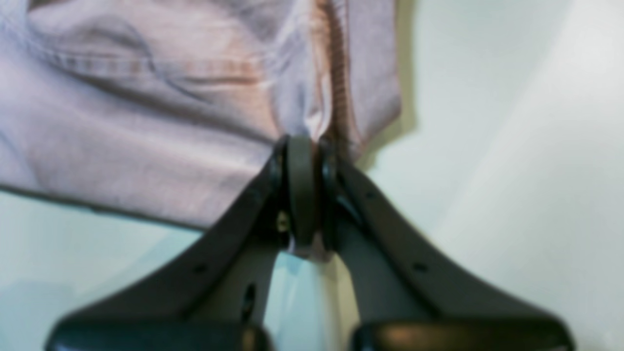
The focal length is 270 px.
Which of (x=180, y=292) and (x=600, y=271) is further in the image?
(x=600, y=271)

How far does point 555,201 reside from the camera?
0.110 meters

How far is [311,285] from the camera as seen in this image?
0.358 ft

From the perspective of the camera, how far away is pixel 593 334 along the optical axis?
0.112 m

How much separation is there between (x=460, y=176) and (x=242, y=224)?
0.090 meters

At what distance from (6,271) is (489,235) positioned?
0.211m

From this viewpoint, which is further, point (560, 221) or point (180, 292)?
point (560, 221)

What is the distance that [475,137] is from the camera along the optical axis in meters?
0.110

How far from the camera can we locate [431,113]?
0.110 metres

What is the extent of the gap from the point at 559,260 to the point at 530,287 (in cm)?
1.7

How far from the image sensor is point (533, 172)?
110mm

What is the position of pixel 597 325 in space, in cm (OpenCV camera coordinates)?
(12.2, 6.4, 11.2)

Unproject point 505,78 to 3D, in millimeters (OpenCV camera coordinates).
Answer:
(79, -40, 109)

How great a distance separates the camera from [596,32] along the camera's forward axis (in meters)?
0.109

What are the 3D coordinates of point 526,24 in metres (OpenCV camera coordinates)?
(0.089, -0.063, 0.109)

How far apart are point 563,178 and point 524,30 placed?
6.3cm

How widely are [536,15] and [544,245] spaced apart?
9.6 cm

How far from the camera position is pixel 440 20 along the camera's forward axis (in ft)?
0.359

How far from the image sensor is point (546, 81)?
0.109 m

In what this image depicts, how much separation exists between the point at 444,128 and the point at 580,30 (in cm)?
7.0
